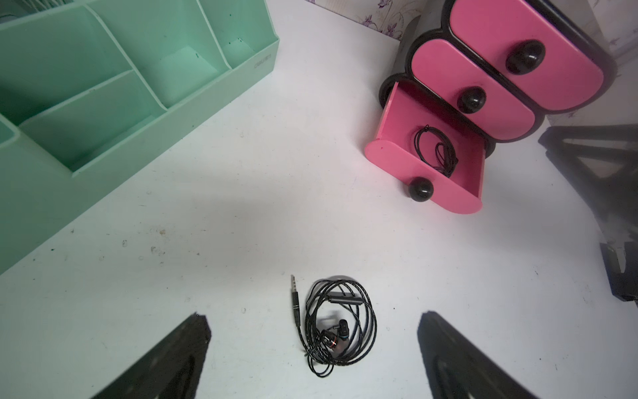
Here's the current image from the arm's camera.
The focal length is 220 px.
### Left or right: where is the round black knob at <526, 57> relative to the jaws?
Right.

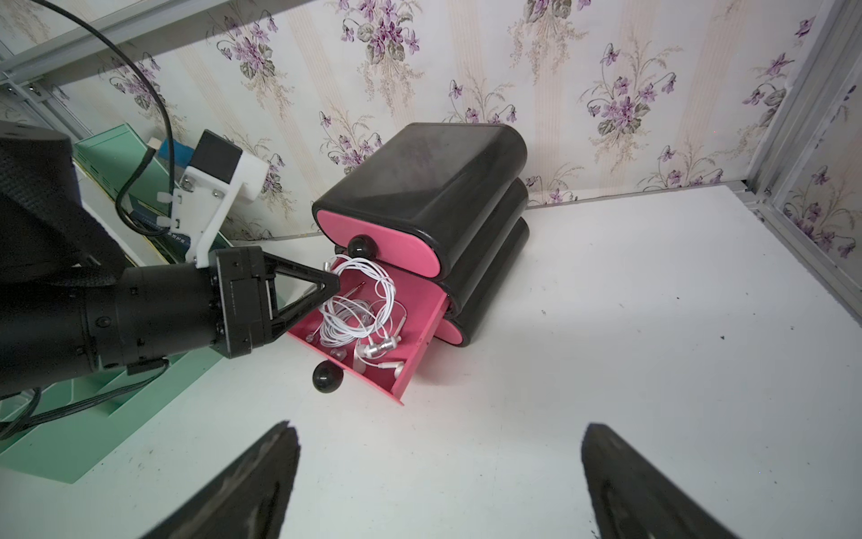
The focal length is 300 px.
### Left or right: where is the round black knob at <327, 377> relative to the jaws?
Left.

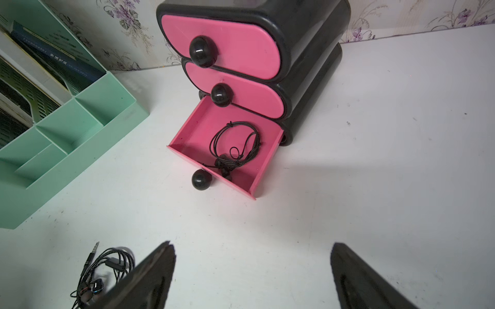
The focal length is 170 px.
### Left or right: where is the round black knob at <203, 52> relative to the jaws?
Left.

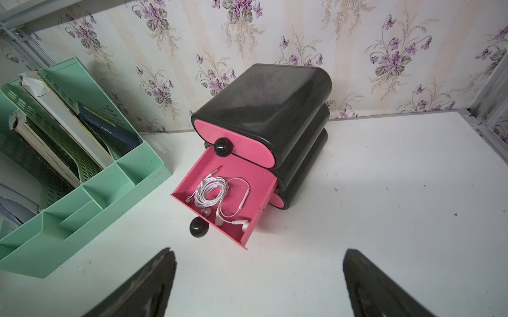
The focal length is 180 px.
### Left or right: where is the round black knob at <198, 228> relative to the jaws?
Left.

